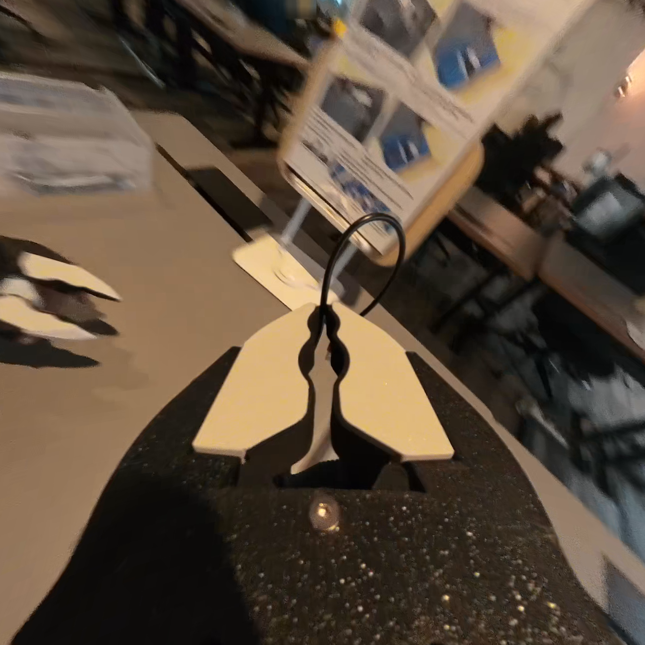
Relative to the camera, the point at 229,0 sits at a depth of 2.46 meters.
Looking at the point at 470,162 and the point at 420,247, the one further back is the point at 420,247.
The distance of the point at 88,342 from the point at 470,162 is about 0.61 meters.
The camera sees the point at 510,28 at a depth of 0.34 meters.
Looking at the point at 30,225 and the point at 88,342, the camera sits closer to the point at 88,342.
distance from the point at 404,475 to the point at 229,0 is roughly 3.91 meters
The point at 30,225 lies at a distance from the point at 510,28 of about 0.76 meters.
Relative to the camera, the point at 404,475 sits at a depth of 0.06 meters.
